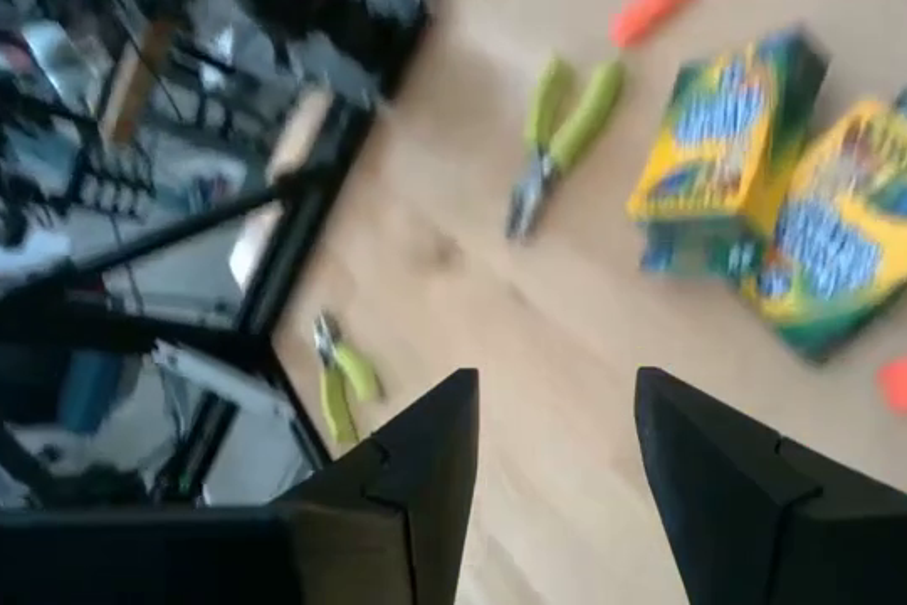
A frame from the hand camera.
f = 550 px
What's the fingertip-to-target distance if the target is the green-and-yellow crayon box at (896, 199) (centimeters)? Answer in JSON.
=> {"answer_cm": 20}
